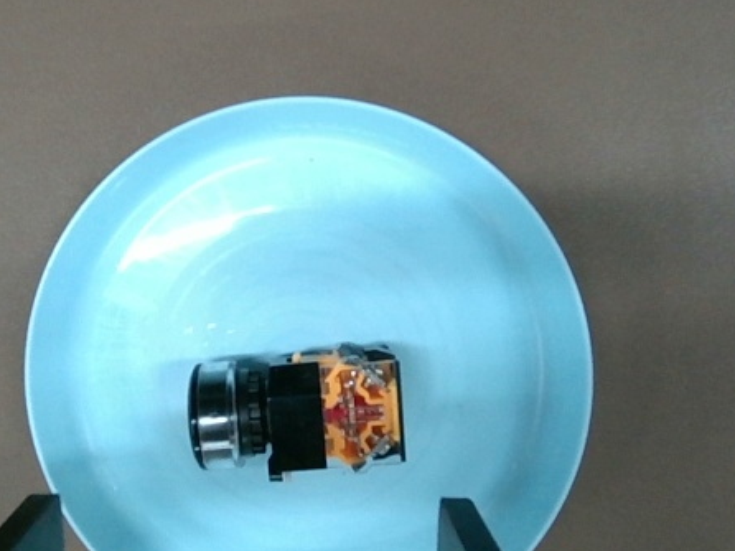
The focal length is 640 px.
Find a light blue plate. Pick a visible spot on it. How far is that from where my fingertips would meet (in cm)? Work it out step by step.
Where the fingertips would meet: pixel (250, 532), depth ≈ 16.4 cm
Light blue plate: pixel (172, 268), depth ≈ 22.1 cm
Ahead = object depth - fingertip depth = 22.1 - 16.4 = 5.7 cm
Right of the fingertips ≈ -3.1 cm
Down from the fingertips ≈ -7.0 cm
Total distance = √(ahead² + right² + down²) = √(5.7² + (-3.1)² + (-7.0)²) = 9.5 cm
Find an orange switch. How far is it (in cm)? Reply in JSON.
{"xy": [328, 411], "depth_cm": 19.9}
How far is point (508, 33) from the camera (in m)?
0.212
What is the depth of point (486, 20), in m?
0.212
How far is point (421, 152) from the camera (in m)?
0.203
